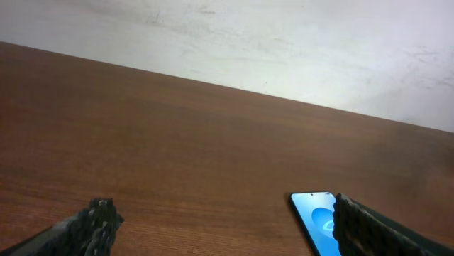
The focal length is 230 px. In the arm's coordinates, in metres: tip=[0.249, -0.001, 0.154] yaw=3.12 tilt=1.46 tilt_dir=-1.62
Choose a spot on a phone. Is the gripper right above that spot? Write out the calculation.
Phone: pixel (311, 203)
Spot straight below the gripper: below the picture
Offset right in the picture: about 0.155 m
Offset up in the picture: about 0.154 m
Picture right, in the arm's axes = (cos(yaw), sin(yaw)) = (cos(3.12), sin(3.12)) = (-1.000, 0.022)
Picture up, in the arm's axes = (-sin(yaw), cos(yaw)) = (-0.022, -1.000)
Move = offset right * picture right + offset up * picture up = 0.155 * (-1.000, 0.022) + 0.154 * (-0.022, -1.000) = (-0.158, -0.151) m
New position = tip + move = (0.249, -0.001) + (-0.158, -0.151) = (0.091, -0.152) m
Distance to move = sqrt((-0.158)^2 + (-0.151)^2) = 0.219 m
Lined up (within 0.02 m)? 0.219 >= 0.02, so no
